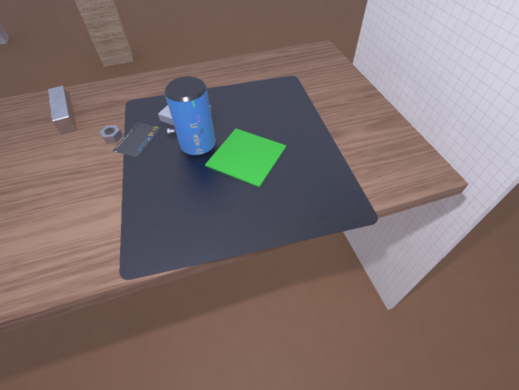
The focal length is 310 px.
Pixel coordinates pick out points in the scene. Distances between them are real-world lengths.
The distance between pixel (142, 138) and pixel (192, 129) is 5.5 inches.
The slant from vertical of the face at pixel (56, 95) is 90°.
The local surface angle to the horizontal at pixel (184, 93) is 2°.
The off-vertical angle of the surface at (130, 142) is 90°.
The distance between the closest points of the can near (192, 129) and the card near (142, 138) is 2.3 inches.
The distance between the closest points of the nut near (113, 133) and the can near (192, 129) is 4.7 inches.
